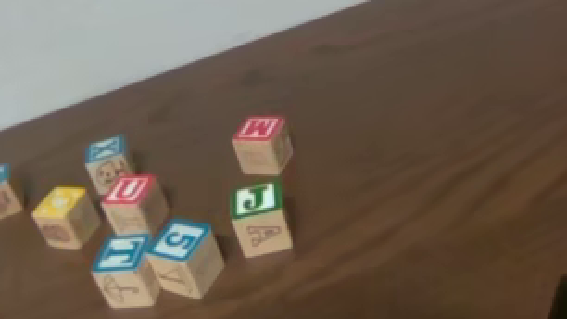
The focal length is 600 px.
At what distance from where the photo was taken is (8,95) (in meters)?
0.579

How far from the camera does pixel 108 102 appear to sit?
586 millimetres

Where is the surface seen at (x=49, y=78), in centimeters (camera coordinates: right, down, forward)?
(-23.6, -8.1, 58.4)

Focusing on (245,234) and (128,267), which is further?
(245,234)

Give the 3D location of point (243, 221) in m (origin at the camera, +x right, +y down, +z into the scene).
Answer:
(-0.024, 0.035, 0.347)

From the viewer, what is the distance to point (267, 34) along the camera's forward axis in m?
0.625

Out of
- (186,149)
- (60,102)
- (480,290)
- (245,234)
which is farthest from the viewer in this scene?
(60,102)

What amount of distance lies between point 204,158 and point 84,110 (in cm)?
19.4

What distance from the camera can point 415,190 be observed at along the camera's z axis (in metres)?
0.377

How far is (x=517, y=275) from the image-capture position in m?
0.308

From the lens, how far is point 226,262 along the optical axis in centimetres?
36.2

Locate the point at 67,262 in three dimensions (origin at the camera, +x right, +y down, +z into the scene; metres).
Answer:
(-0.145, 0.069, 0.397)

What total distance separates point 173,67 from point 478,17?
0.978ft

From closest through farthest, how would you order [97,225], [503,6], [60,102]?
[97,225], [503,6], [60,102]

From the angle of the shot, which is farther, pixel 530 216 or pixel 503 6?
pixel 503 6

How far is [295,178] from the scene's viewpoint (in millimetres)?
414

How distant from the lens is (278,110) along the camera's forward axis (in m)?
0.496

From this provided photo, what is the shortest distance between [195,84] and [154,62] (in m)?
0.064

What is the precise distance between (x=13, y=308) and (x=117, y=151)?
130mm

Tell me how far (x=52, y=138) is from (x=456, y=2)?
406mm

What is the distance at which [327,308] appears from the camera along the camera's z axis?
1.040 feet

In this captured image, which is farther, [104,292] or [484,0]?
[484,0]

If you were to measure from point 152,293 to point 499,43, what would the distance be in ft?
1.110
